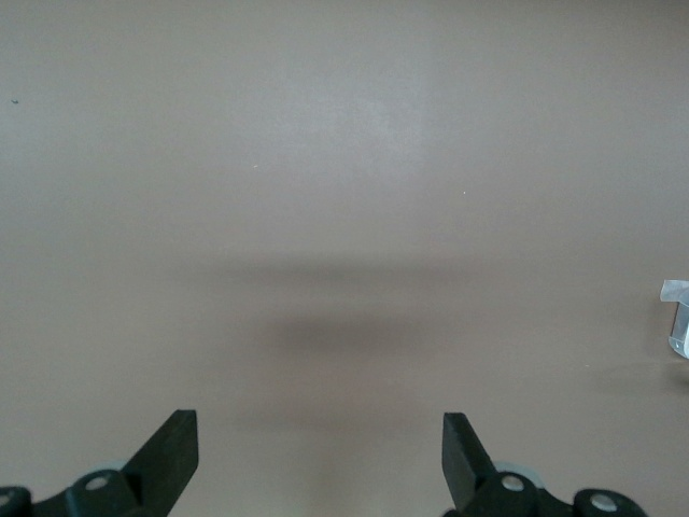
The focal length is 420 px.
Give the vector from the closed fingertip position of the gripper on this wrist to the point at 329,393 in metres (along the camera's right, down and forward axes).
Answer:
(-0.015, 0.125, 0.435)

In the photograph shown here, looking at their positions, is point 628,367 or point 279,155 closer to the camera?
point 279,155

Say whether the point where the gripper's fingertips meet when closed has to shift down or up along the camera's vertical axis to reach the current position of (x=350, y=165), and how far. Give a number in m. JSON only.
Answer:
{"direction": "up", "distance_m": 0.188}

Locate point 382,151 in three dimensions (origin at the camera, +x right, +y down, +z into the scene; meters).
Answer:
(0.045, -0.143, 0.535)

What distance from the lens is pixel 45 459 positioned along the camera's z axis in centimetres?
62.2

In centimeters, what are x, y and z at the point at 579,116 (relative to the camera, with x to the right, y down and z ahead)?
(29.4, -18.6, 52.5)

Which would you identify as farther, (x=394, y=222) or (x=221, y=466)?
(x=221, y=466)

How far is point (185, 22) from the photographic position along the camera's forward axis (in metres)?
0.507

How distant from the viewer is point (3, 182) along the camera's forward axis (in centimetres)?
54.5

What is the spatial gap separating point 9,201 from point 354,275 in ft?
1.541

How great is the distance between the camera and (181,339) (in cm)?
58.5

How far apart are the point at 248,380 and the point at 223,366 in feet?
0.133

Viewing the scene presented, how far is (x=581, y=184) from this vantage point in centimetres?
54.1

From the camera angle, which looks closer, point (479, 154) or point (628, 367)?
point (479, 154)

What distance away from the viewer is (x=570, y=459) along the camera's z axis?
0.617 meters

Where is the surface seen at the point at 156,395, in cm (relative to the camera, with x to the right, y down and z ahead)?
(-27.7, 19.2, 60.1)

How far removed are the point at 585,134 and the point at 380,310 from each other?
0.349 metres

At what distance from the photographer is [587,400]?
599mm

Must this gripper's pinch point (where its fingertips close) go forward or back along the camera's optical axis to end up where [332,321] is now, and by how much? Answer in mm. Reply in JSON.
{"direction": "forward", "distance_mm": 414}

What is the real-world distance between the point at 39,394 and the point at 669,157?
0.927 m

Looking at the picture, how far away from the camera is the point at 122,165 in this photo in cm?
54.0

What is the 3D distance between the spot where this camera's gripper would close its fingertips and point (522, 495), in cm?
8.4

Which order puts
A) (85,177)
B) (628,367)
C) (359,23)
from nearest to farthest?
(359,23) < (85,177) < (628,367)

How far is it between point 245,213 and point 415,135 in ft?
0.792

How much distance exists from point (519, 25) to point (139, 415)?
73.4 centimetres

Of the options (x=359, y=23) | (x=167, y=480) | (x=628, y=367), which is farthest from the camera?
(x=628, y=367)

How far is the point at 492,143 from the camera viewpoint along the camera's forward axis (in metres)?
0.532
